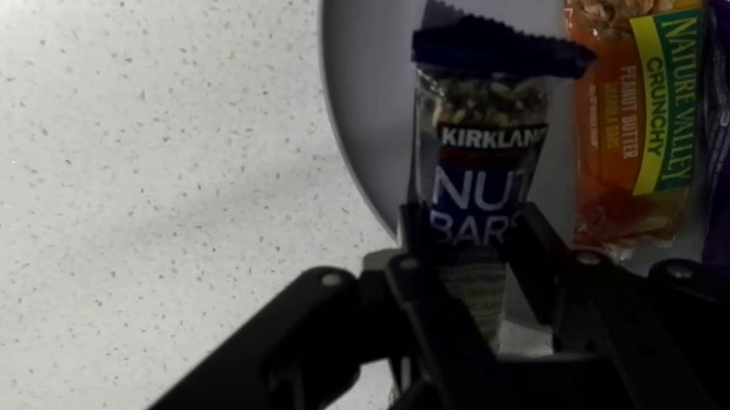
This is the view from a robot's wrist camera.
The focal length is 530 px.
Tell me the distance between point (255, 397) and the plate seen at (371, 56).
160 mm.
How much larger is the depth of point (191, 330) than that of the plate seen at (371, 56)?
68 mm.
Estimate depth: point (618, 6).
177 mm.
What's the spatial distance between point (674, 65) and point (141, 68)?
214 mm.
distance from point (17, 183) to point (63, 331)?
85 mm.
